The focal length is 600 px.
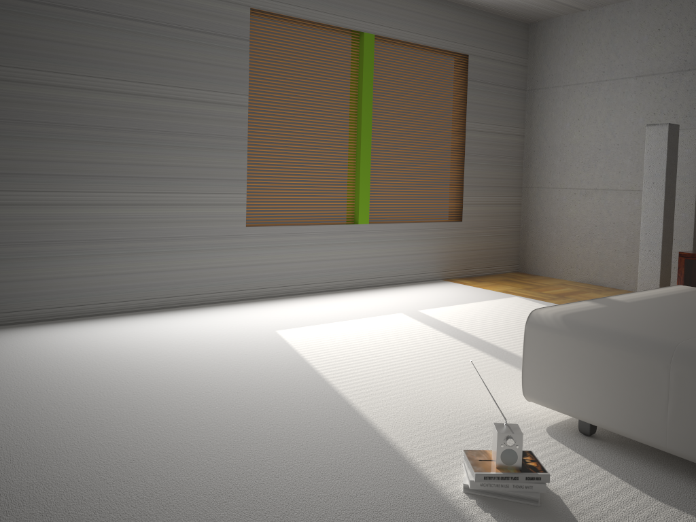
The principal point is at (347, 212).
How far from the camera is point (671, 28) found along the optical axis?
20.2 feet

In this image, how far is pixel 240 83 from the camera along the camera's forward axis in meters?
5.26

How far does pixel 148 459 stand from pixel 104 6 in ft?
11.6

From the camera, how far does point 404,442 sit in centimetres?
255

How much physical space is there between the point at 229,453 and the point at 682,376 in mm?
1772

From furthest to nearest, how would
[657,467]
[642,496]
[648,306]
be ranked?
[648,306] > [657,467] > [642,496]

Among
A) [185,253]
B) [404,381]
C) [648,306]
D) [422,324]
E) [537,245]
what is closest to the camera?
[648,306]

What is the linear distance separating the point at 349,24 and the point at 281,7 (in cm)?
78

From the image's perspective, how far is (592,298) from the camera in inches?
238

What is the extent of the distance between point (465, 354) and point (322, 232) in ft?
7.65

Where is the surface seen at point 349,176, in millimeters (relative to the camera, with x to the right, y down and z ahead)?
(18, -380, 6242)

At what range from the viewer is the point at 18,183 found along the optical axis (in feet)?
14.1

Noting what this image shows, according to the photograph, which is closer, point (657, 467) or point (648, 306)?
point (657, 467)

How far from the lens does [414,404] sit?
118 inches

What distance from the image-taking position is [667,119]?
6.20 metres

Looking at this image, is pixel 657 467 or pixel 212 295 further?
pixel 212 295

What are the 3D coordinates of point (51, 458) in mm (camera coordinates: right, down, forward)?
(-1145, 947, 2319)

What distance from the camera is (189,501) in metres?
2.04

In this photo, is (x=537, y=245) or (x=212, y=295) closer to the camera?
(x=212, y=295)

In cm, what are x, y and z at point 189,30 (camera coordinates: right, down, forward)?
(-131, -151, 496)

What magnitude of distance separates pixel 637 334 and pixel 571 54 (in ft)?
17.7

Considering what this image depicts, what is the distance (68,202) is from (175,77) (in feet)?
4.26

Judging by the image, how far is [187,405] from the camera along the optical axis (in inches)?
114
